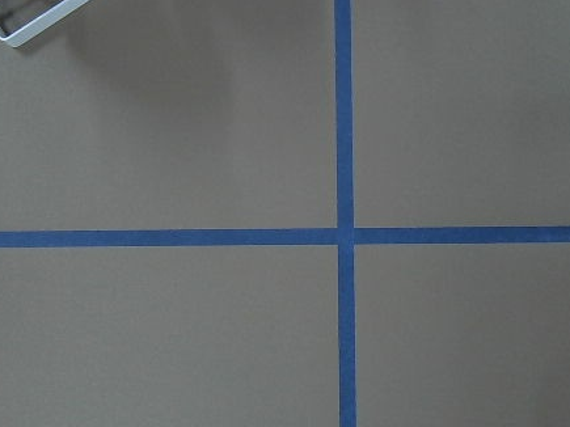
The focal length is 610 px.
* **the surface at 134,316 observed depth:** 376mm
* **distance camera to the surface at 392,349:** 366mm
* **the surface at 545,373 depth estimate:** 361mm
* **the surface at 423,334 distance to camera:** 365mm
* **depth of the surface at 191,397:** 373mm
* **sensor-to-surface at 147,202 distance:** 377mm
* **the surface at 84,160 distance from lens:** 380mm
